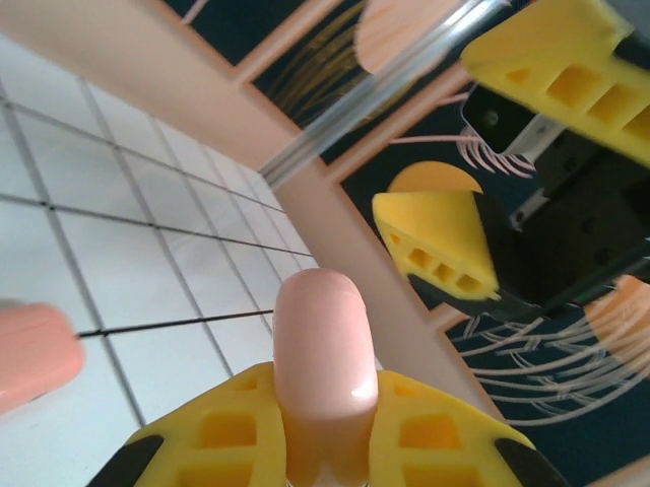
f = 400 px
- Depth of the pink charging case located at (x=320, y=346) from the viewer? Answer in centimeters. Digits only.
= 7.3
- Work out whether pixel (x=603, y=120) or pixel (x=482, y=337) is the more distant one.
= pixel (x=482, y=337)
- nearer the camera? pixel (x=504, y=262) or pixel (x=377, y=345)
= pixel (x=504, y=262)
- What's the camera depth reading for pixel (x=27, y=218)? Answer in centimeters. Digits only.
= 25.2
